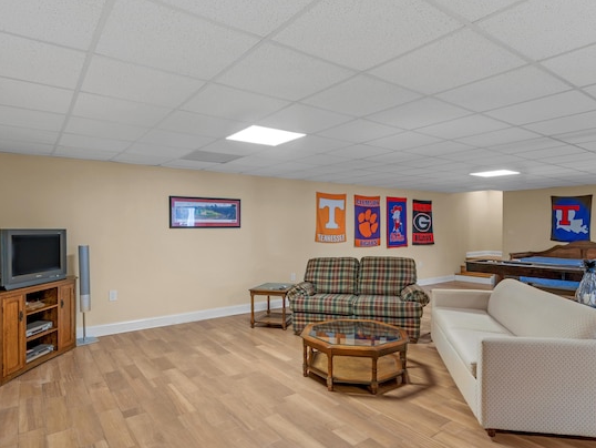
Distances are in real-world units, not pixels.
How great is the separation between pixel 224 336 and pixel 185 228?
168 centimetres

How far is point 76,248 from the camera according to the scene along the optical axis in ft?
15.0

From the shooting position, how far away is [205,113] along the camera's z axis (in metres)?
2.82

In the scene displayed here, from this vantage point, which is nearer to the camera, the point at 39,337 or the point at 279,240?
the point at 39,337

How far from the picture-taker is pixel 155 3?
4.83 ft

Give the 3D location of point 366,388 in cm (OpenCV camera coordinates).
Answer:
(56, 134, 295)

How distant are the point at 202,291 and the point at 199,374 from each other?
2.16 metres

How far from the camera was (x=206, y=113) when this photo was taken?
9.26ft

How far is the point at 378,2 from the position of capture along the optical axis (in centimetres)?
145

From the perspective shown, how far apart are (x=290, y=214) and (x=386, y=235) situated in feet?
7.97

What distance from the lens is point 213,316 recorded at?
5.45m

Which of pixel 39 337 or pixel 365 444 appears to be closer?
pixel 365 444

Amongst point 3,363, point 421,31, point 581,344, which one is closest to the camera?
point 421,31

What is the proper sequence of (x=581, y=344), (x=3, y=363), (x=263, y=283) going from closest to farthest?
1. (x=581, y=344)
2. (x=3, y=363)
3. (x=263, y=283)

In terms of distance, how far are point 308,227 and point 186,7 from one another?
17.1 ft

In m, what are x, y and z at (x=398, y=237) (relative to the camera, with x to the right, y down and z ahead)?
(2.17, 0.30, 7.91)

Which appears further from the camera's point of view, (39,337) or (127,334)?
(127,334)

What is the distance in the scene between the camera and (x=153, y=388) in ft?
10.0

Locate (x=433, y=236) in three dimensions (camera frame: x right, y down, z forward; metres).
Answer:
(3.21, 0.30, 8.59)

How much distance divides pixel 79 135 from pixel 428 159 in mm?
3750

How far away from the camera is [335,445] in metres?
2.18

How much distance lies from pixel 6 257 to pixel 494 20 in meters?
4.03

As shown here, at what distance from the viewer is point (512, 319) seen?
125 inches
